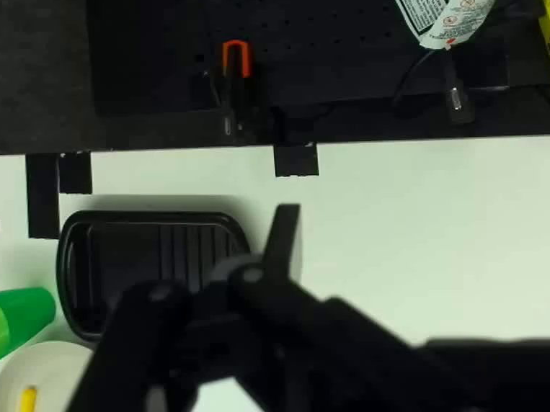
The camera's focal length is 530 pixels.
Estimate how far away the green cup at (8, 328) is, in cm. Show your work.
True size ≈ 6.7 cm
Endpoints: (1, 291), (13, 350)
Apparent size = √((13 - 1)² + (350 - 291)²) = 60 px
Depth = focal length · true size / apparent size = 530 · 6.7 / 60 = 59.2 cm
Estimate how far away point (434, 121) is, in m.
0.545
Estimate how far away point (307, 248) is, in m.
0.567
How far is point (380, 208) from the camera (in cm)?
54.2
